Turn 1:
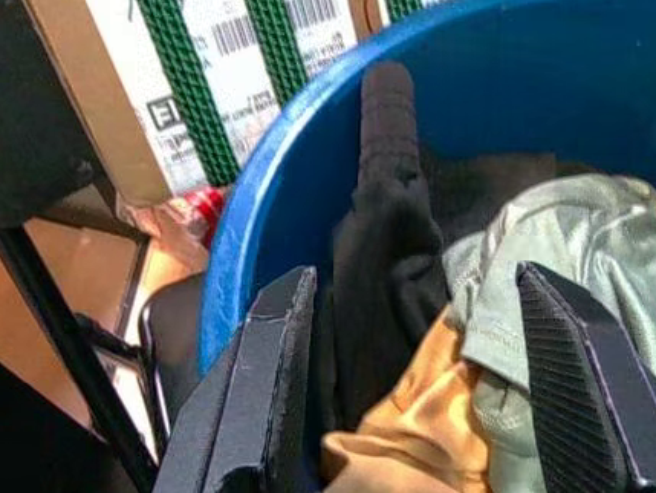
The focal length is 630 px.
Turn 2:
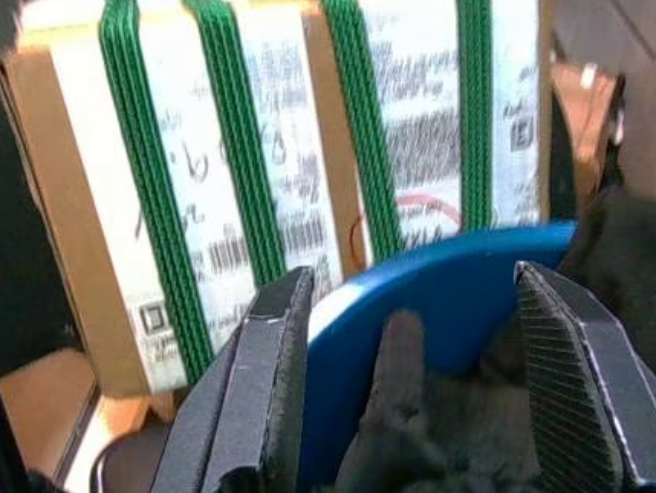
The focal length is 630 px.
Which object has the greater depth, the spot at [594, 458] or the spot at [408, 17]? The spot at [408, 17].
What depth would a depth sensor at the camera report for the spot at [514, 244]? 11.3 in.
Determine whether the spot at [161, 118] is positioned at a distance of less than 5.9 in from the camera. No.
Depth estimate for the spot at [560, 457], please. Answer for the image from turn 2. 3.3 in.
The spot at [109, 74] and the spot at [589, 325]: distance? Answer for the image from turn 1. 8.1 in.
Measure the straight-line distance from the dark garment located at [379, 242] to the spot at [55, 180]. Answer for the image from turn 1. 8.4 in.
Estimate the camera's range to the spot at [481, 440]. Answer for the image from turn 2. 11.1 in.
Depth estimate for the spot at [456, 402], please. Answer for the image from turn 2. 11.8 in.
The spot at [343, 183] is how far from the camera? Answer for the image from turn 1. 9.5 in.
